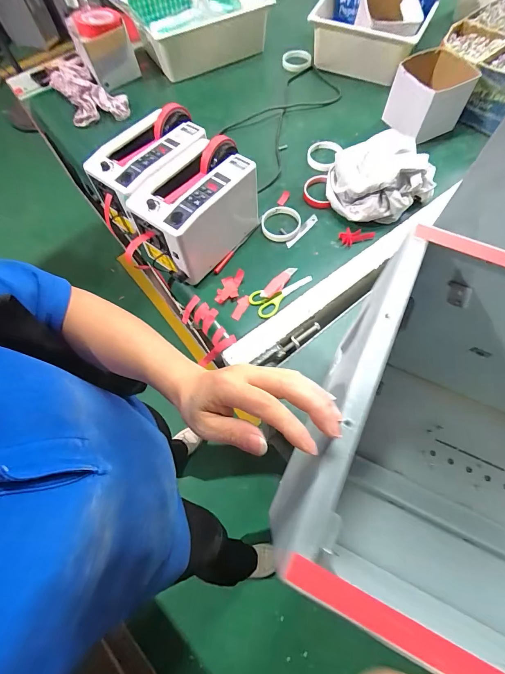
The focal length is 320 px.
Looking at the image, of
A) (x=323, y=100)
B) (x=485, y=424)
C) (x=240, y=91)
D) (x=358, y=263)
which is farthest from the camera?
(x=240, y=91)

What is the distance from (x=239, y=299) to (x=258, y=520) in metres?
0.844

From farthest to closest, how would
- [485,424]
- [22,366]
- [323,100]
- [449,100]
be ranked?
[323,100]
[449,100]
[485,424]
[22,366]

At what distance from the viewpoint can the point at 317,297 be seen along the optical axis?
61.3 cm

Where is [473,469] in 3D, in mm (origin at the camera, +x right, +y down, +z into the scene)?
(342, 205, 495)

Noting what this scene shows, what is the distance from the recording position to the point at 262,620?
1.051 m

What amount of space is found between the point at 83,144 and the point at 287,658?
1607 mm

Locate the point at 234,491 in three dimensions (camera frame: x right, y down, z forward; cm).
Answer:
(-6.3, 54.9, 113.5)

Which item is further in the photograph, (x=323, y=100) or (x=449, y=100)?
(x=323, y=100)

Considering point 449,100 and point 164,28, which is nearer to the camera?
point 449,100

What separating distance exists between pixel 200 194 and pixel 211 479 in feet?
3.232

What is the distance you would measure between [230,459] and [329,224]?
34.78 inches

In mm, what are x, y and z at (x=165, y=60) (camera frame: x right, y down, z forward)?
(-246, -776, 900)

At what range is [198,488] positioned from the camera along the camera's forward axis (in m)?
1.142

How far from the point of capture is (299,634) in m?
1.011

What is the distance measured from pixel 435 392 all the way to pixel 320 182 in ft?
1.657

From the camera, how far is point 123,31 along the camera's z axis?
33.90 inches

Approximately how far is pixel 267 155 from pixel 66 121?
0.594 m

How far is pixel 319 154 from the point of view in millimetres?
759

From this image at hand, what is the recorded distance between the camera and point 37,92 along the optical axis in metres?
0.926

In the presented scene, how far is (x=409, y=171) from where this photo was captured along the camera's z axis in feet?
2.041

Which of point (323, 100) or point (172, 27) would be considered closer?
point (323, 100)

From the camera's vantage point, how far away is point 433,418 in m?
0.524
